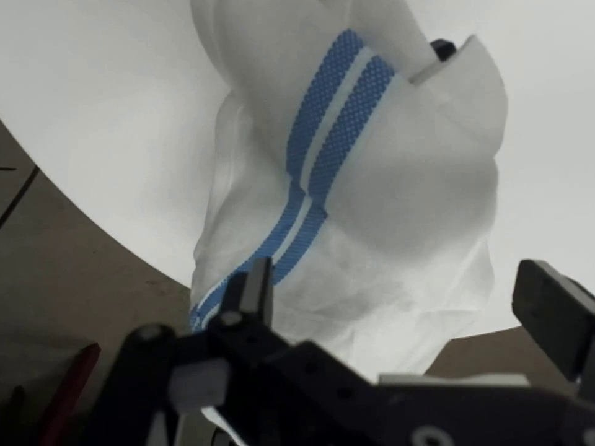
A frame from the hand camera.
### Guess how far pixel (x=3, y=295) is from the lens. Reply in plain English.
Roughly 1280 mm from the viewpoint.

### In terms of depth, which comes first from the camera: pixel (x=422, y=91) or pixel (x=460, y=375)? Reply in plain English.
Pixel (x=422, y=91) sits closer.

### Tell me the distance from the viewpoint to pixel (x=101, y=212). Reply in plain English.
Roughly 434 mm.

### Am I right that pixel (x=343, y=84) is closer to the camera than pixel (x=558, y=30), or not? Reply YES or NO.
YES

### From this vantage point, how far off is pixel (x=419, y=171)? Reply in plain English.
160 mm.

### dist pixel (x=419, y=171) to pixel (x=558, y=30)? Reply in plain English.
It comes to 335 mm.

